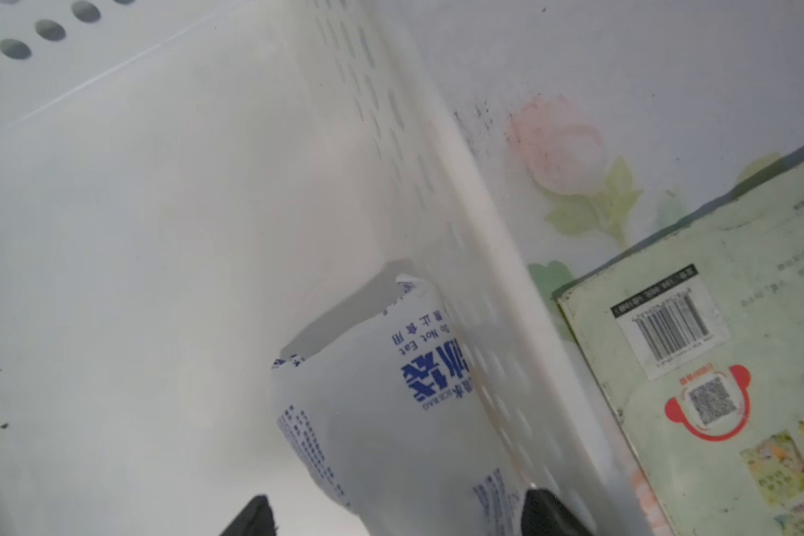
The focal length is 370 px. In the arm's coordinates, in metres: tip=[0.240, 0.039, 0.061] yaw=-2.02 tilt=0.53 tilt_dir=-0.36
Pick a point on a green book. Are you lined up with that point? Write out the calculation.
Green book: at (768, 412)
Where the gripper would land: (400, 445)
Gap right in the picture ≈ 0.140 m
Gap up in the picture ≈ 0.014 m
Picture right, in the arm's axes = (cos(yaw), sin(yaw)) = (cos(-2.02), sin(-2.02)) = (-0.434, -0.901)
Picture up, in the arm's axes = (-sin(yaw), cos(yaw)) = (0.901, -0.434)
Move = gap right * picture right + gap up * picture up = 0.140 * (-0.434, -0.901) + 0.014 * (0.901, -0.434) = (-0.048, -0.132) m
New position = tip + move = (0.240, 0.039) + (-0.048, -0.132) = (0.192, -0.093) m
Distance to move = sqrt((-0.048)^2 + (-0.132)^2) = 0.140 m
Lined up (within 0.02 m)? 0.140 >= 0.02, so no
